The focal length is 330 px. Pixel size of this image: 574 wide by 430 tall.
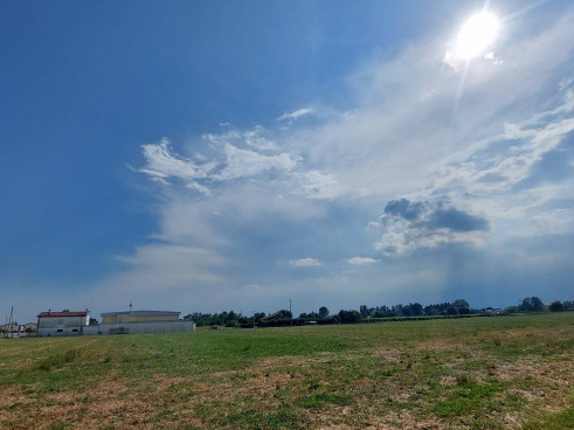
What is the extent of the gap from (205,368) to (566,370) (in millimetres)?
18345

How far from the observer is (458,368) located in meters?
17.1

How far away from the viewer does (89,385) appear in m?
15.1

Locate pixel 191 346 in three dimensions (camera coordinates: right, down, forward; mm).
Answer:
(-11134, 15439, 35651)

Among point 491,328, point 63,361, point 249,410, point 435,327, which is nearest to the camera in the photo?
point 249,410

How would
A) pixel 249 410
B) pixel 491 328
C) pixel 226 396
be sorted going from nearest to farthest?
pixel 249 410 < pixel 226 396 < pixel 491 328

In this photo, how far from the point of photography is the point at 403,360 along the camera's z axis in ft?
66.7

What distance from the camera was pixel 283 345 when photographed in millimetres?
33932

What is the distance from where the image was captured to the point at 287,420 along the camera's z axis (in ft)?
30.7

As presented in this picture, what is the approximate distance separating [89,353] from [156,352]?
240 inches

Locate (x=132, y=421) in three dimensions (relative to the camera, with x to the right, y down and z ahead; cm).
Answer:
(-490, 660, 948)

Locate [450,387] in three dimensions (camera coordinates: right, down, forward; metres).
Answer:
(6.37, 6.93, 12.87)

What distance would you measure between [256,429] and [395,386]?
23.5 ft

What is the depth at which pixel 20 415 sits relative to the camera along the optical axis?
10283 mm

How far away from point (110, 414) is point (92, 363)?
50.1 feet

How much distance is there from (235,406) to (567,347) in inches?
985

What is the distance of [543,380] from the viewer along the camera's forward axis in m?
13.5

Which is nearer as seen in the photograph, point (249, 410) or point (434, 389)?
point (249, 410)

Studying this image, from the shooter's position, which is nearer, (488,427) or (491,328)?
(488,427)

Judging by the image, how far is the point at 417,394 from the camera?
1192 cm

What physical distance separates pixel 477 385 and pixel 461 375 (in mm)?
2190

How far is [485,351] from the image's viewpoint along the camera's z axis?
23796mm

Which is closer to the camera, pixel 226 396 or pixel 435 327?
pixel 226 396
